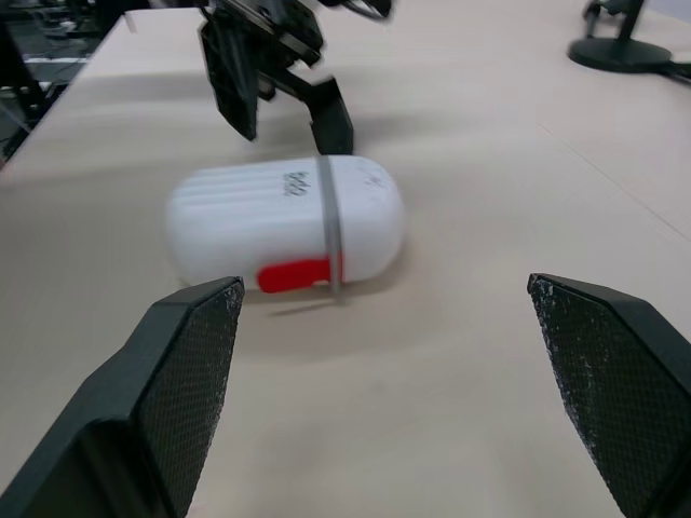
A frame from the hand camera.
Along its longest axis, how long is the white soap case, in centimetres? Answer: 10.3 centimetres
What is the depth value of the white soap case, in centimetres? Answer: 17.7 centimetres
